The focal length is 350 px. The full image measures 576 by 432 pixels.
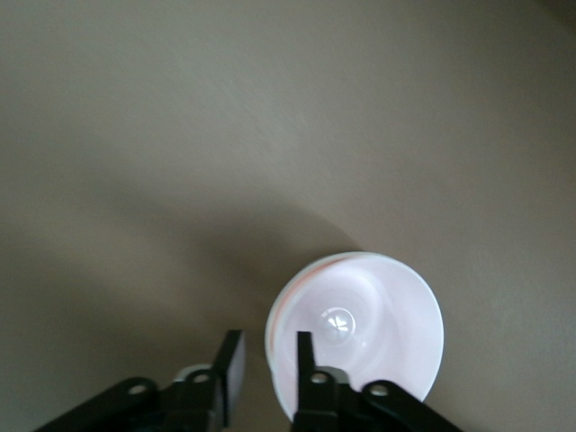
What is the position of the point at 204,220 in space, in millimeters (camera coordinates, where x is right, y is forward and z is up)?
(-63, 256, 0)

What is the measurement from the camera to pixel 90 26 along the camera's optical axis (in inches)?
9.04

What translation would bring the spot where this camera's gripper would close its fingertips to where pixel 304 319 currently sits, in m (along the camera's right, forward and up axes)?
(0.020, 0.089, -0.010)

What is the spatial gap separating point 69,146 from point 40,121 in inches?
0.98

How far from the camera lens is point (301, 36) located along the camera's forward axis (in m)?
0.240

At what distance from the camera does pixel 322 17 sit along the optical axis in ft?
0.783

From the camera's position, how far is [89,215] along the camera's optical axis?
25.0cm

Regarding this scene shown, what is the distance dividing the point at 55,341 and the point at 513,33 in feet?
1.339

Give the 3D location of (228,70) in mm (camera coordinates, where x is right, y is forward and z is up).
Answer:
(-43, 240, 103)

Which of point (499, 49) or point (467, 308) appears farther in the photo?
point (467, 308)

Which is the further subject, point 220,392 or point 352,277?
point 352,277

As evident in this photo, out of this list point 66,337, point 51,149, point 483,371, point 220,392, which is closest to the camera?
point 220,392

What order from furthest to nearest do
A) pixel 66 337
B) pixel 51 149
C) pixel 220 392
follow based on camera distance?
pixel 66 337
pixel 51 149
pixel 220 392

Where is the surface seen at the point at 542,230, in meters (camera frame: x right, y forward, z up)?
(0.199, 0.274, -0.009)

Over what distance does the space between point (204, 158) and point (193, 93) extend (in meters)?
0.045

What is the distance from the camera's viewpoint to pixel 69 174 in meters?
0.245

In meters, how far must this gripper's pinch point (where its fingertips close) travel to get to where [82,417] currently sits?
0.084

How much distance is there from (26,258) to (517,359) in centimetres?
39.7

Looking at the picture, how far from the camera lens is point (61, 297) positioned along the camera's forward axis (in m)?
0.258

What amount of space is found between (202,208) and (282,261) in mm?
71

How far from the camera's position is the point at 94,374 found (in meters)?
0.270

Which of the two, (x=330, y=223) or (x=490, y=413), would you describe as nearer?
(x=330, y=223)

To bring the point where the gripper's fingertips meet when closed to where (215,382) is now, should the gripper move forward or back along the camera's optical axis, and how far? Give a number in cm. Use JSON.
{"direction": "back", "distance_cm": 4.8}

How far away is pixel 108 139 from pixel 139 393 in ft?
0.631

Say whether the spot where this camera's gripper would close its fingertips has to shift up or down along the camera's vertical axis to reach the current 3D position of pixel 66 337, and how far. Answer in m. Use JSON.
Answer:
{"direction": "down", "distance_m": 0.028}

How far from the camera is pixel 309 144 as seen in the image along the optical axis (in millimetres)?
252

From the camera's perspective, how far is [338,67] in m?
0.245
